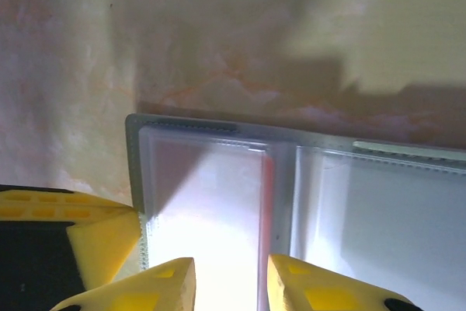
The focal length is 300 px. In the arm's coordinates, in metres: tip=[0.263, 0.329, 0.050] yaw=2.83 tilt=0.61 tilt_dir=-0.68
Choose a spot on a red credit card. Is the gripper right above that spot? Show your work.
Red credit card: pixel (266, 190)
Spot straight below the gripper: (266, 236)
Offset right in the image: about 0.000 m
Offset up in the image: about 0.018 m
Image right, in the arm's axes = (cos(yaw), sin(yaw)) = (cos(2.83), sin(2.83)) = (-0.952, 0.307)
Image up, in the arm's axes = (-sin(yaw), cos(yaw)) = (-0.307, -0.952)
Move = offset right * image right + offset up * image up = 0.000 * (-0.952, 0.307) + 0.018 * (-0.307, -0.952) = (-0.006, -0.017) m
Target = tip + move = (0.263, 0.329) + (-0.006, -0.017) = (0.257, 0.312) m
Distance to move = sqrt((-0.006)^2 + (-0.017)^2) = 0.018 m
Lined up (within 0.02 m)? 0.018 < 0.02, so yes
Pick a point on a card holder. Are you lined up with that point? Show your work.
Card holder: pixel (364, 221)
Spot straight below the gripper: (266, 236)
Offset right in the image: about 0.032 m
Offset up in the image: about 0.011 m
Image right, in the arm's axes = (cos(yaw), sin(yaw)) = (cos(2.83), sin(2.83)) = (-0.952, 0.307)
Image up, in the arm's axes = (-sin(yaw), cos(yaw)) = (-0.307, -0.952)
Move = offset right * image right + offset up * image up = 0.032 * (-0.952, 0.307) + 0.011 * (-0.307, -0.952) = (-0.034, -0.001) m
Target = tip + move = (0.263, 0.329) + (-0.034, -0.001) = (0.229, 0.328) m
Distance to move = sqrt((-0.034)^2 + (-0.001)^2) = 0.034 m
Lined up (within 0.02 m)? 0.034 >= 0.02, so no
